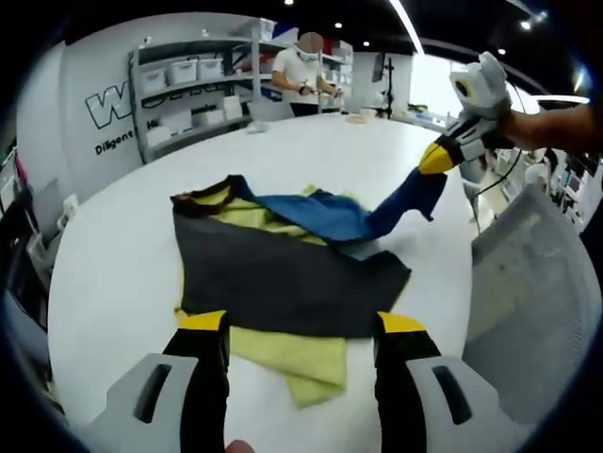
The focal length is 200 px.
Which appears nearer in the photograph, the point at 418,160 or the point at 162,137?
the point at 418,160

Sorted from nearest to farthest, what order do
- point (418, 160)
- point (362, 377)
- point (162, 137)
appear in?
1. point (362, 377)
2. point (418, 160)
3. point (162, 137)

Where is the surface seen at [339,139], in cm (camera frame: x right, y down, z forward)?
(14.7, -37.5, 79.9)

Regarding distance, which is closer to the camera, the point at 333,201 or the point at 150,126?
the point at 333,201

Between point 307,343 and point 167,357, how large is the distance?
140mm

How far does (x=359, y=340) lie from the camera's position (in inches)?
6.62

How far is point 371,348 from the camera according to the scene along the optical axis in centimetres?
15.9

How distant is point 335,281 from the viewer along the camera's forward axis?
0.217 m

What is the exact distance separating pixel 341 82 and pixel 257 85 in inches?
100.57

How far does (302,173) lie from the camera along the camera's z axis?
19.03 inches

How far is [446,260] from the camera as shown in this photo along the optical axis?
0.244 metres

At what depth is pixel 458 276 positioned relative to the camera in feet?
0.712

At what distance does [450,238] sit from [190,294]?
39.8cm

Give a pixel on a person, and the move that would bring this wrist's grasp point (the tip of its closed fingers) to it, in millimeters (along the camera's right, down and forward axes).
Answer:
(303, 71), offset (-12, -1378, 1219)

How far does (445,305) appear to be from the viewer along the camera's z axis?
186mm

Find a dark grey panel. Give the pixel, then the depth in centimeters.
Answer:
(283,283), 21.3 centimeters

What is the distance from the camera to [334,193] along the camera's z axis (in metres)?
0.398

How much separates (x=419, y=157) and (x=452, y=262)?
1.867ft

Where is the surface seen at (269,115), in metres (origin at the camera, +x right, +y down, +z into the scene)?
(-0.276, -0.856, 1.368)

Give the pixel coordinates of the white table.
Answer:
[122,255]
